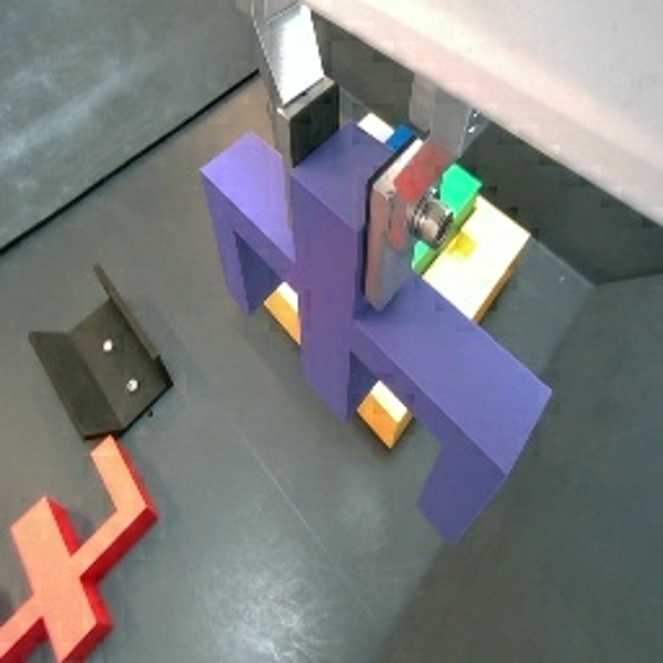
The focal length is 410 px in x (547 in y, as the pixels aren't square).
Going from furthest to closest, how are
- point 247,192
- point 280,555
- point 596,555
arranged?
point 280,555
point 596,555
point 247,192

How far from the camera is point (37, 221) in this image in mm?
511

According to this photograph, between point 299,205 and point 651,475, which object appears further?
point 651,475

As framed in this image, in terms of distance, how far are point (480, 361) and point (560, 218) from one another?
1.374 ft

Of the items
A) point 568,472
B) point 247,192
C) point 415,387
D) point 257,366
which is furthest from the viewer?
point 257,366

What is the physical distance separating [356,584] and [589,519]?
0.185m

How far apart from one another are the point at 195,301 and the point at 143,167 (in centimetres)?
20.2

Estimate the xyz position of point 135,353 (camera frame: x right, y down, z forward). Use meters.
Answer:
(-0.204, 0.018, 0.436)

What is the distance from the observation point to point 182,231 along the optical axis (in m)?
0.513

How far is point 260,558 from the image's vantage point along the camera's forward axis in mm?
357

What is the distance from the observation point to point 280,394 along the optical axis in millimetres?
421

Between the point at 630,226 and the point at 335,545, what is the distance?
1.282 feet

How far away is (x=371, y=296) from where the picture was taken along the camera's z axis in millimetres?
137

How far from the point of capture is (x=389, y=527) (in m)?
0.367

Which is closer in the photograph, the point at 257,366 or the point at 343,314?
the point at 343,314

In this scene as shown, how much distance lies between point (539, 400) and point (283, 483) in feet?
0.947

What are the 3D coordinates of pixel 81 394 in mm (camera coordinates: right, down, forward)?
(-238, 47, 394)

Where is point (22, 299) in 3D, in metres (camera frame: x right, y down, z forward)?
(-0.355, -0.028, 0.470)

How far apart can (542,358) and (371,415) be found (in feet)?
0.669

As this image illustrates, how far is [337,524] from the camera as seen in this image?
0.368 meters

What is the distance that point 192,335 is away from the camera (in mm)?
451

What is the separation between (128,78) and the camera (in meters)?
0.556

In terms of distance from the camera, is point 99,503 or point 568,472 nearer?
point 568,472
